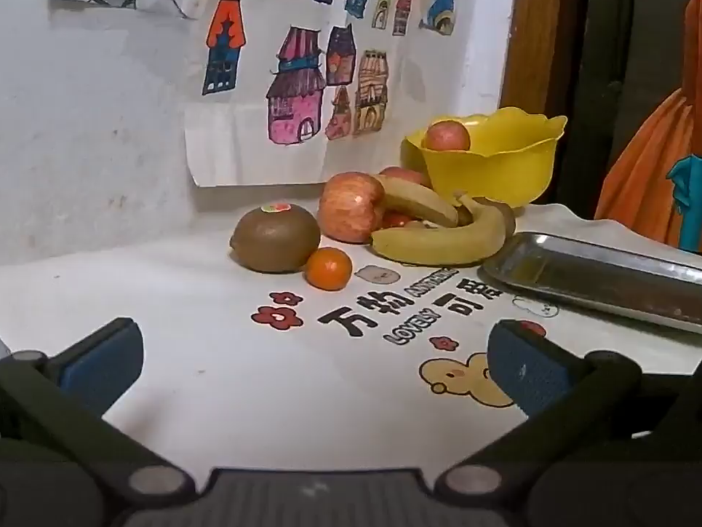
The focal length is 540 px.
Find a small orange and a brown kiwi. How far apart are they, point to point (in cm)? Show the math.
Small orange: pixel (329, 267), depth ≈ 38.5 cm
Brown kiwi: pixel (276, 238), depth ≈ 38.6 cm
Offset in the image plane ≈ 4.3 cm
Depth offset = 38.6 - 38.5 = 0.1 cm
Total distance = √(offset in the image plane² + depth offset²) = √(4.3² + 0.1²) = 4.3 cm
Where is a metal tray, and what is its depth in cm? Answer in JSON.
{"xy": [567, 271], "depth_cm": 49.0}
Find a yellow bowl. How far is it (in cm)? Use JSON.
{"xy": [506, 165], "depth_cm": 62.8}
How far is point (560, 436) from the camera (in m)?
0.067
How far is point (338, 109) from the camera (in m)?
0.570
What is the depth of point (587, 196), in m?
1.026
